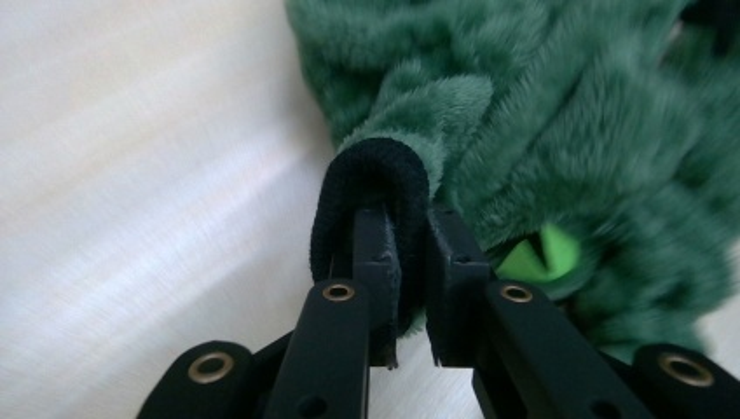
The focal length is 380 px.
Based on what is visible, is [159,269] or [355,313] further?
[159,269]

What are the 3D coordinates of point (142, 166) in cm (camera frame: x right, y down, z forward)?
(-7.6, -1.4, 12.5)

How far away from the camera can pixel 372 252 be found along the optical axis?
0.080 m

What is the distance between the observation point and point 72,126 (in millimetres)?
125

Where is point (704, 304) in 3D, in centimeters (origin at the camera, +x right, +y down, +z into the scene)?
(9.6, 2.7, 10.8)

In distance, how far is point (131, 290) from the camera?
0.113 m

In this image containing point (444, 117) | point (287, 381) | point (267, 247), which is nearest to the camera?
point (287, 381)

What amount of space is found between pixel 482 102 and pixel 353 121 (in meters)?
0.040

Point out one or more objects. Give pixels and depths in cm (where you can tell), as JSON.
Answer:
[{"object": "bright green tag", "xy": [541, 257], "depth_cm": 10.6}, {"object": "black ribbed cuff", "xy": [370, 187], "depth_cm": 9.6}, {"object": "garment", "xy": [568, 112]}]

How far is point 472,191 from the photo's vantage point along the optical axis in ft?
0.360

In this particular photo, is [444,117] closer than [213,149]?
Yes

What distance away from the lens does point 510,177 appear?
109mm

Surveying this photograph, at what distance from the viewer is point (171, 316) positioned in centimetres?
11.2

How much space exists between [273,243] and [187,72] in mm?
73

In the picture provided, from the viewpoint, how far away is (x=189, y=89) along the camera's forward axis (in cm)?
13.7

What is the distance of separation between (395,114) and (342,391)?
0.073 meters

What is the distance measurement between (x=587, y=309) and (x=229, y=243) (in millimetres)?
109

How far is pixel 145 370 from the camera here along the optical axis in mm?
107
